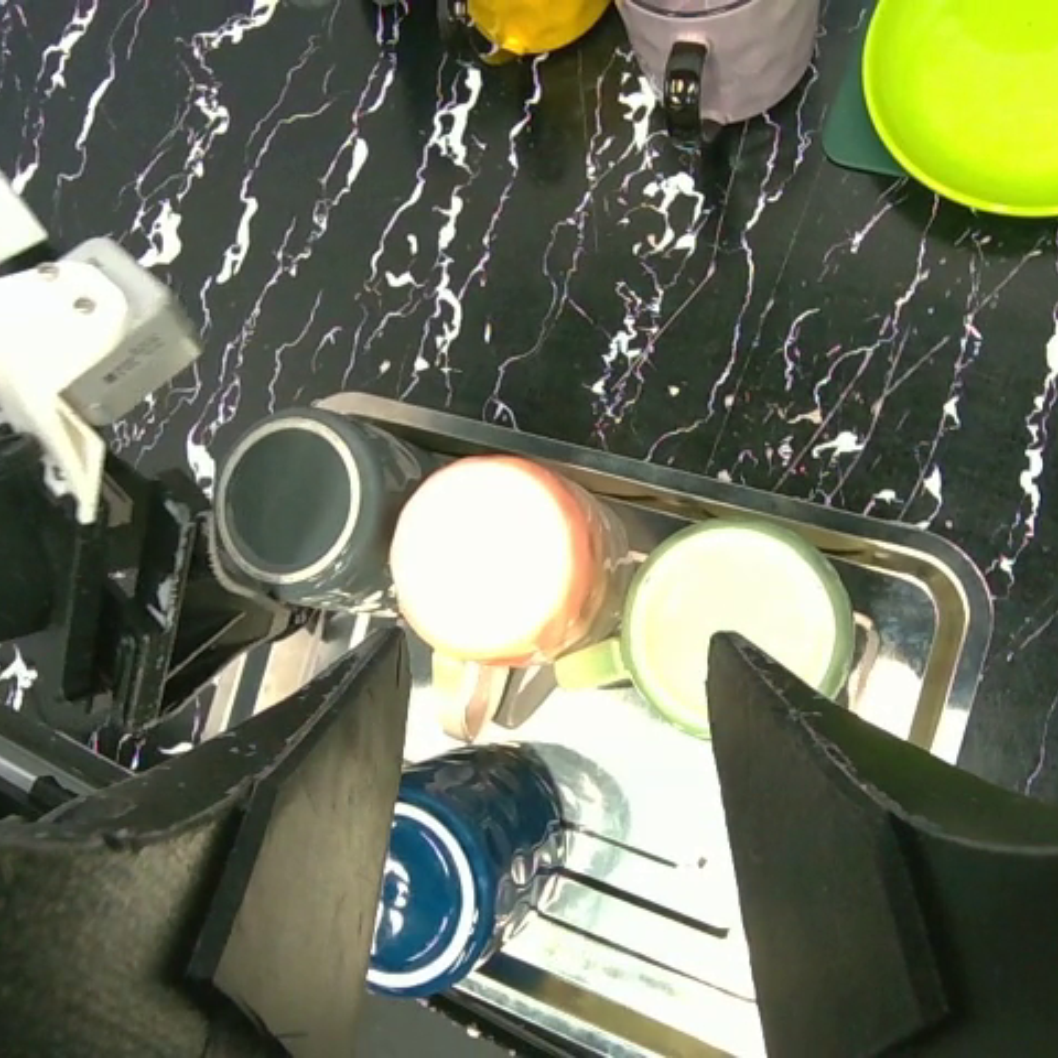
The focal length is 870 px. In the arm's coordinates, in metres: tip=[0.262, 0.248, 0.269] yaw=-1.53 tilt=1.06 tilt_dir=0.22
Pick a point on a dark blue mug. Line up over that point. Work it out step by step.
Dark blue mug: pixel (477, 849)
Spot straight below the gripper: (733, 665)
Error right in the picture ≈ -0.089 m
Error up in the picture ≈ -0.069 m
Picture right, in the arm's axes = (cos(yaw), sin(yaw)) = (cos(-1.53), sin(-1.53)) = (0.041, -0.999)
Picture up, in the arm's axes = (-sin(yaw), cos(yaw)) = (0.999, 0.041)
Move = error right · picture right + error up · picture up = -0.089 · (0.041, -0.999) + (-0.069) · (0.999, 0.041) = (-0.073, 0.086) m
Target = tip + move = (0.262, 0.248) + (-0.073, 0.086) = (0.189, 0.334) m
Distance to move = √((-0.073)² + 0.086²) = 0.113 m
Lined up before moving (within 0.02 m)? 0.113 ≥ 0.02, so no
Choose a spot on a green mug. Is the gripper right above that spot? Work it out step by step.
Green mug: pixel (746, 578)
Spot straight below the gripper: (733, 665)
Error right in the picture ≈ 0.016 m
Error up in the picture ≈ 0.029 m
Picture right, in the arm's axes = (cos(yaw), sin(yaw)) = (cos(-1.53), sin(-1.53)) = (0.041, -0.999)
Picture up, in the arm's axes = (-sin(yaw), cos(yaw)) = (0.999, 0.041)
Move = error right · picture right + error up · picture up = 0.016 · (0.041, -0.999) + 0.029 · (0.999, 0.041) = (0.030, -0.015) m
Target = tip + move = (0.262, 0.248) + (0.030, -0.015) = (0.292, 0.233) m
Distance to move = √(0.030² + (-0.015)²) = 0.034 m
Lined up (within 0.02 m)? 0.034 ≥ 0.02, so no
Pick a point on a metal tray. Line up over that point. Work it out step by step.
Metal tray: pixel (633, 964)
Spot straight below the gripper: (733, 665)
Error right in the picture ≈ -0.048 m
Error up in the picture ≈ -0.132 m
Picture right, in the arm's axes = (cos(yaw), sin(yaw)) = (cos(-1.53), sin(-1.53)) = (0.041, -0.999)
Picture up, in the arm's axes = (-sin(yaw), cos(yaw)) = (0.999, 0.041)
Move = error right · picture right + error up · picture up = -0.048 · (0.041, -0.999) + (-0.132) · (0.999, 0.041) = (-0.134, 0.043) m
Target = tip + move = (0.262, 0.248) + (-0.134, 0.043) = (0.128, 0.291) m
Distance to move = √((-0.134)² + 0.043²) = 0.141 m
Lined up before moving (within 0.02 m)? 0.141 ≥ 0.02, so no
